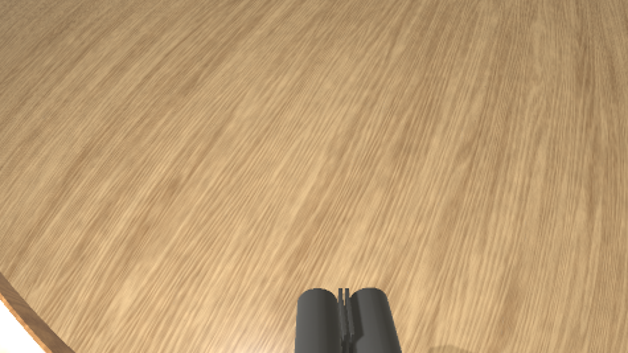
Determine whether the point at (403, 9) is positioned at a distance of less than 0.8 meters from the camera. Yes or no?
No.
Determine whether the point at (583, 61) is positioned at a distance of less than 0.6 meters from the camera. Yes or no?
No.
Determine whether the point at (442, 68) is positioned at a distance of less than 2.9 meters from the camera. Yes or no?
Yes.
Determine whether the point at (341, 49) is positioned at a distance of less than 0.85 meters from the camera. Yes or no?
No.
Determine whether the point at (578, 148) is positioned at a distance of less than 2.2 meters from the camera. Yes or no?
Yes.
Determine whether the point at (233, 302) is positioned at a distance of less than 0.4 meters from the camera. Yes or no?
No.
